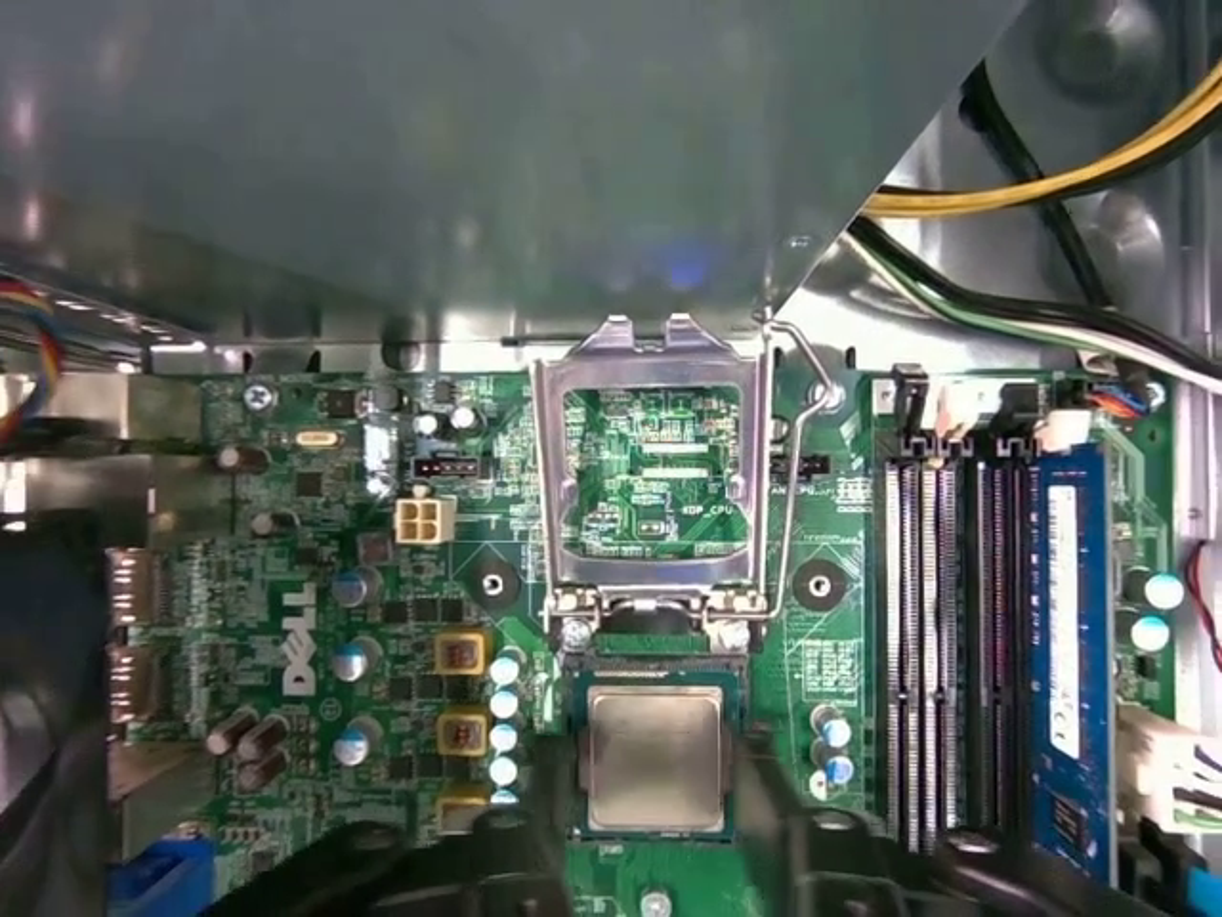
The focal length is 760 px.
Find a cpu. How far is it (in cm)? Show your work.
Location: (653, 759)
Endpoints: (654, 684), (654, 833)
Span in pixels = 833 − 684 = 149 px
Real span ≈ 3.4 cm
Distance = focal length × real span ÷ span in pixels = 760 × 3.4 ÷ 149 = 17.3 cm
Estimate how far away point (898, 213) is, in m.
0.150
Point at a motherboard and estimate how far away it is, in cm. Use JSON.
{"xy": [308, 575], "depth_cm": 17.8}
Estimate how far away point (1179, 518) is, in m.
0.178
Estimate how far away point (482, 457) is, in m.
0.176
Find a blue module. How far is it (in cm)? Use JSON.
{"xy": [1064, 612], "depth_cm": 15.0}
